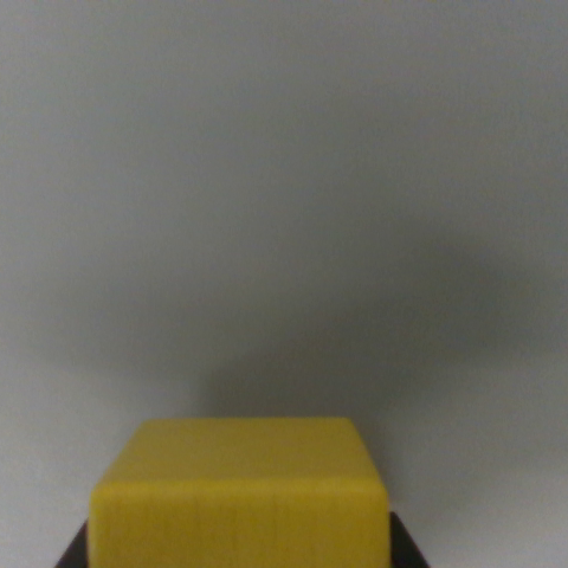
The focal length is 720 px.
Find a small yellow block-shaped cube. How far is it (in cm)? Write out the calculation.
Position in the image: (205, 491)
Edges: (92, 492), (386, 492)
Size in pixels = 386 − 92 = 294 px
Physical size ≈ 4.3 cm
Depth = focal length × physical size ÷ size in pixels = 720 × 4.3 ÷ 294 = 10.5 cm
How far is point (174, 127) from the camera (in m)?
0.161
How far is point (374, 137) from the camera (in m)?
0.159
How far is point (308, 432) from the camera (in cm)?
13.4
